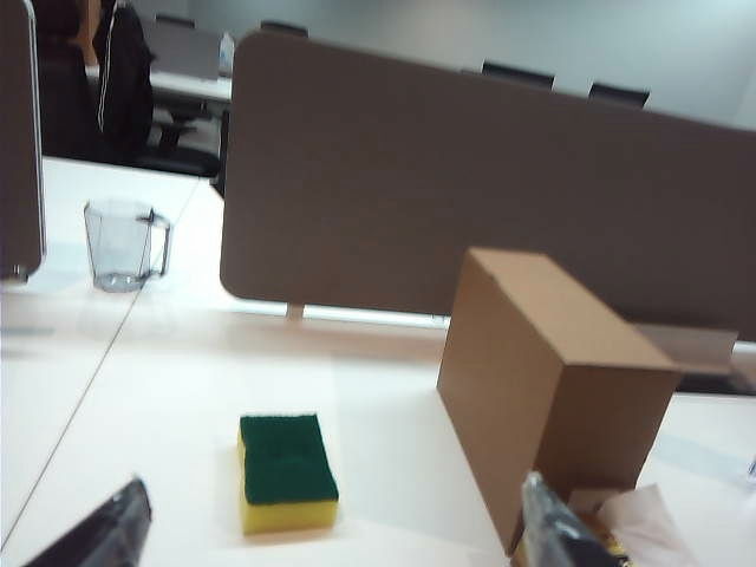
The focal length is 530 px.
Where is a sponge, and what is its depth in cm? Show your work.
Pixel: (289, 493)
Edge pixels: (242, 475), (329, 471)
Apparent size = √((329 − 242)² + (475 − 471)²) = 87 px
Actual size ≈ 6.8 cm
Distance = focal length × actual size / apparent size = 530 × 6.8 / 87 = 41.4 cm
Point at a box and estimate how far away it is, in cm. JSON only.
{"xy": [555, 389], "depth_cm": 36.9}
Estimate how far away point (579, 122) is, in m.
0.68
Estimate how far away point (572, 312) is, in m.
0.45
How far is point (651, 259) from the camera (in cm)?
78.0
